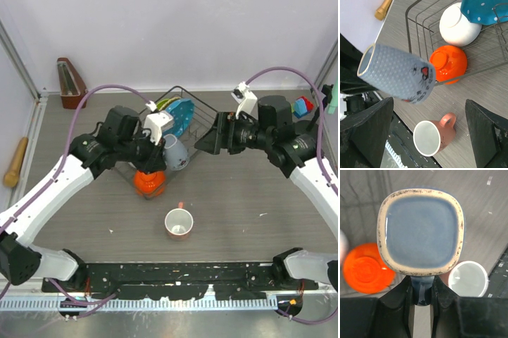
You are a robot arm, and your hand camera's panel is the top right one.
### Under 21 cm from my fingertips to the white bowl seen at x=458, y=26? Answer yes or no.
No

